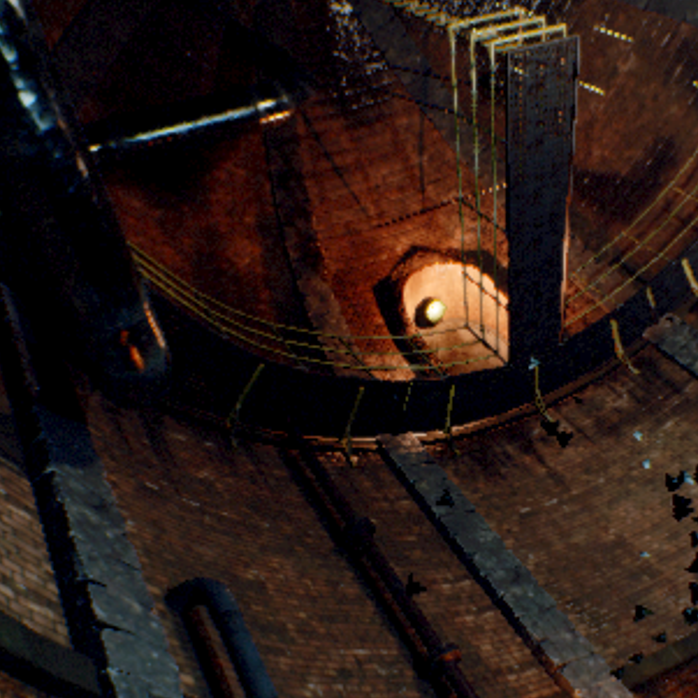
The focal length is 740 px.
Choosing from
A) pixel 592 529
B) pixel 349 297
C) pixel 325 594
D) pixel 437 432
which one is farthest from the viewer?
pixel 349 297

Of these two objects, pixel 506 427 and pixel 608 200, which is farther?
pixel 608 200

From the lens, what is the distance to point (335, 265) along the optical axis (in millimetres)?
14484

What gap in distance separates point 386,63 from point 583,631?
11.9m

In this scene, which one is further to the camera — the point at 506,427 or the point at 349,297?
the point at 349,297

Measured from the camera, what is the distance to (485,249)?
15.2 m

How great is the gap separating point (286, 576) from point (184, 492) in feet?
4.47

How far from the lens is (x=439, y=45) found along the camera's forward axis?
15933 millimetres

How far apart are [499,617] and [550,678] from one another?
3.22ft

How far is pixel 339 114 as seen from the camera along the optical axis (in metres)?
15.7

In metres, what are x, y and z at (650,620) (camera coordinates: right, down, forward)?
(3.89, 3.50, 8.74)

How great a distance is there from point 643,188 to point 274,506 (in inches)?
397

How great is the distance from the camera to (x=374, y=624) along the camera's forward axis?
7684 mm

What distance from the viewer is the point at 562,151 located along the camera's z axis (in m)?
10.2

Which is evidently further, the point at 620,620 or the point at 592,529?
the point at 592,529

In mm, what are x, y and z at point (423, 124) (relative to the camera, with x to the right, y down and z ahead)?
(1642, -4500, 15868)

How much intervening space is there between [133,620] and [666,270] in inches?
411

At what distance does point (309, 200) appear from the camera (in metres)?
14.8

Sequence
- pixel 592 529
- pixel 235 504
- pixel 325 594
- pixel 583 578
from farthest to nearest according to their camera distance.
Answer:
pixel 592 529
pixel 583 578
pixel 235 504
pixel 325 594

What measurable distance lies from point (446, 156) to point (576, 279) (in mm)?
3800

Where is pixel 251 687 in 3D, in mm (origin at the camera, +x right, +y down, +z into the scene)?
(-655, 2334, 5009)

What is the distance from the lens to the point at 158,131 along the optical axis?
1120 centimetres

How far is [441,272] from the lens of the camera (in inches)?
591
